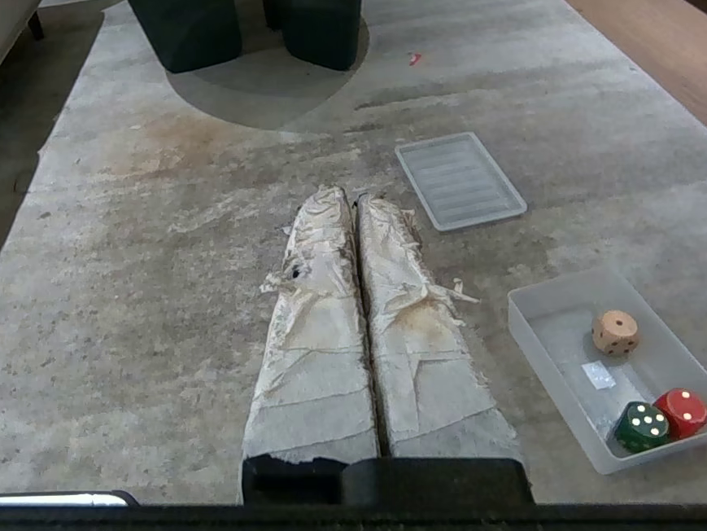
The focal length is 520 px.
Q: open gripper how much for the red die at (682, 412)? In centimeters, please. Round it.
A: About 5cm, judging by the image.
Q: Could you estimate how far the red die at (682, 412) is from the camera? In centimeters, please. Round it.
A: It's 65cm away.
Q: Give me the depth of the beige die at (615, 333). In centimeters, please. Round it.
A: I'd estimate 74cm.
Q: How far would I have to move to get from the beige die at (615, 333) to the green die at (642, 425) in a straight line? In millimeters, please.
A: Estimated: 138mm.
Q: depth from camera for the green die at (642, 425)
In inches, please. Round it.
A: 26in, roughly.
